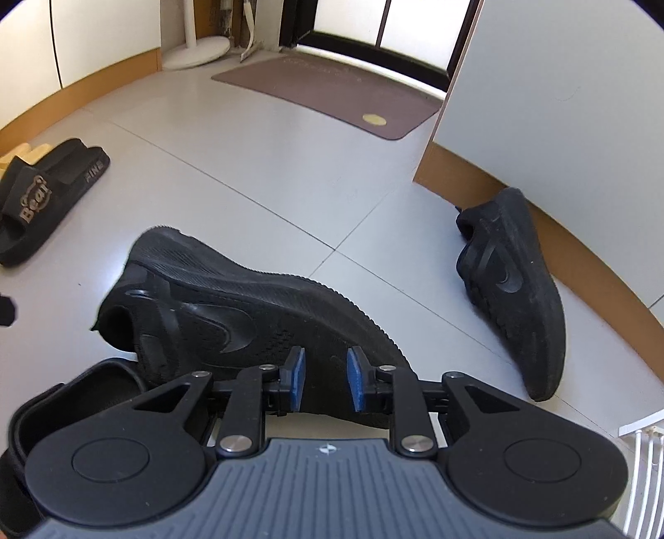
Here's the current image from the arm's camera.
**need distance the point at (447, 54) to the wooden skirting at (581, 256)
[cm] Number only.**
71.2

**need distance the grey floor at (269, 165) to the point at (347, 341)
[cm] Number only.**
36.8

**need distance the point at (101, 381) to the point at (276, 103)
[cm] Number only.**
65.3

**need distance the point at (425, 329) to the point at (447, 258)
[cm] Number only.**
12.6

